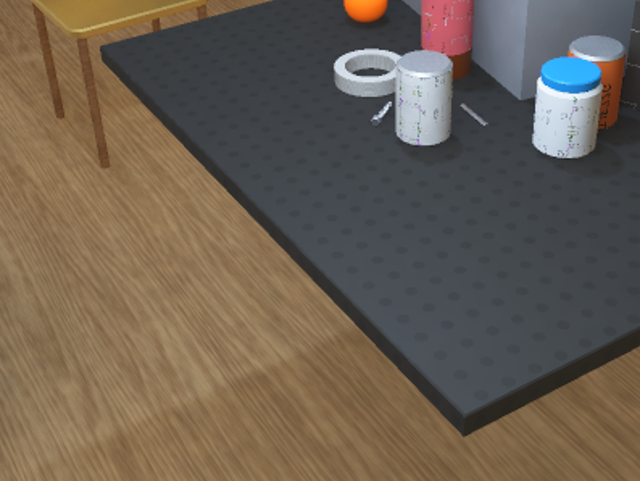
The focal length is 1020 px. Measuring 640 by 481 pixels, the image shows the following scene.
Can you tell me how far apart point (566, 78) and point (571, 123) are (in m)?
0.058

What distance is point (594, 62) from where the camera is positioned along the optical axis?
4.307 feet

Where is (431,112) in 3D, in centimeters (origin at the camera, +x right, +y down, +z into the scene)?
(14.5, -16.7, 132.5)

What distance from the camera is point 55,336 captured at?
2524 mm

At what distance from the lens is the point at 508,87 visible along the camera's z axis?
1476 mm

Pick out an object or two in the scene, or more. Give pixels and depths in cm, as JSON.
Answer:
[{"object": "jar", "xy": [568, 107], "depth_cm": 126.9}]

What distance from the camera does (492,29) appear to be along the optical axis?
1476mm

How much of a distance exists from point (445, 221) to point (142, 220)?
1809 mm

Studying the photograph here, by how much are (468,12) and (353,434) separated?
3.533 ft

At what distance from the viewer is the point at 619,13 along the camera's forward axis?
1.432 meters

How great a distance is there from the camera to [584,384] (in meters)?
2.309

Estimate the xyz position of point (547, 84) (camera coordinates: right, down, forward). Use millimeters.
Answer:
(286, -196, 1275)

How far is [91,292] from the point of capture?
265.4cm

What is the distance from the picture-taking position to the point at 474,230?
120.5cm
